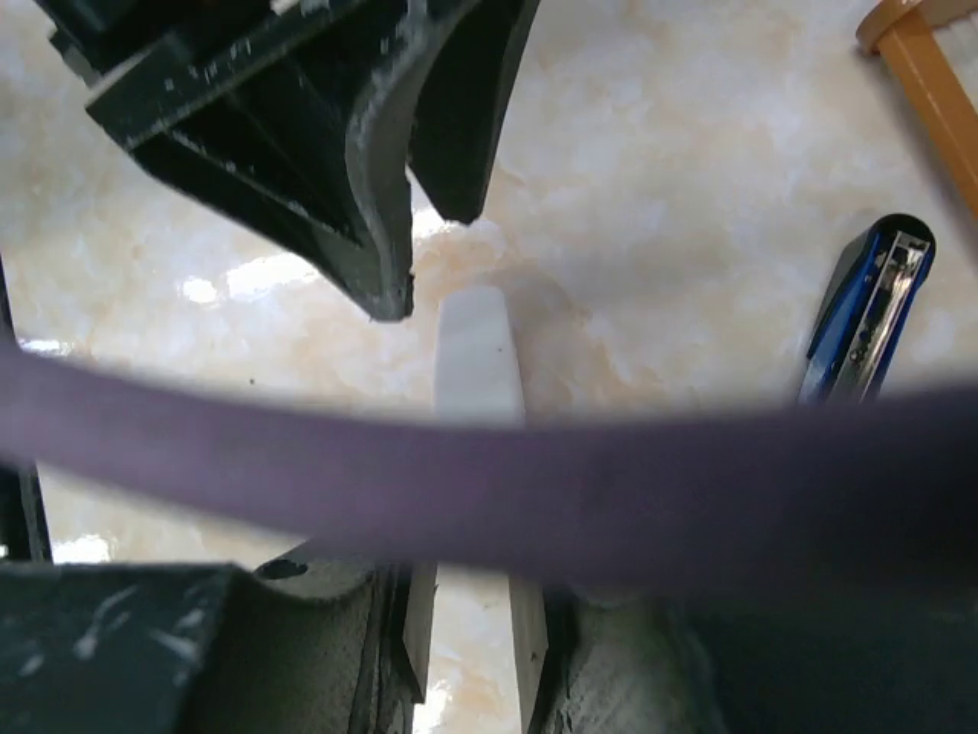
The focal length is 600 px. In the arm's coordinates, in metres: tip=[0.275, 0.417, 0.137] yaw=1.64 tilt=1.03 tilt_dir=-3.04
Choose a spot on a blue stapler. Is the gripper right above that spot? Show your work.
Blue stapler: pixel (880, 271)
Where the gripper would land: (490, 459)
Error right in the picture ~ 0.159 m
Error up in the picture ~ 0.075 m
Picture right, in the arm's axes = (cos(yaw), sin(yaw)) = (cos(1.64), sin(1.64)) = (-0.069, 0.998)
Picture up, in the arm's axes = (-sin(yaw), cos(yaw)) = (-0.998, -0.069)
Move = error right * picture right + error up * picture up = 0.159 * (-0.069, 0.998) + 0.075 * (-0.998, -0.069) = (-0.086, 0.154) m
Goal = tip + move = (0.275, 0.417) + (-0.086, 0.154) = (0.189, 0.571) m
Length of the move = sqrt((-0.086)**2 + 0.154**2) = 0.176 m
Lined up (within 0.02 m)? 0.176 >= 0.02, so no
